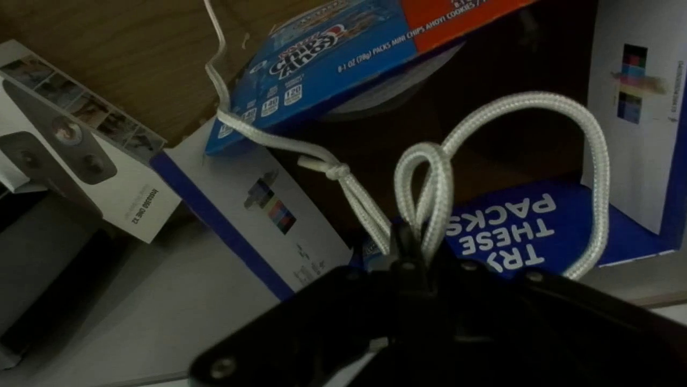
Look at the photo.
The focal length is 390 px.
how much behind the point at (x=623, y=115) is the point at (x=536, y=22)
In millimeters, please. A rough figure will do. -> 140 millimeters
How far is the point at (x=53, y=354) from where the picture was taken, in millimeters? A rough figure will do. -> 450 millimeters
please estimate depth for the point at (x=50, y=267)
In millimeters, please. A rough figure will do. -> 465 millimeters
What's the distance from my viewpoint to the point at (x=636, y=171), in millimeters? A rough figure will do. -> 228 millimeters
Estimate how far from the lens the point at (x=0, y=33) is. In millimeters, please. A rough figure will do. -> 417 millimeters
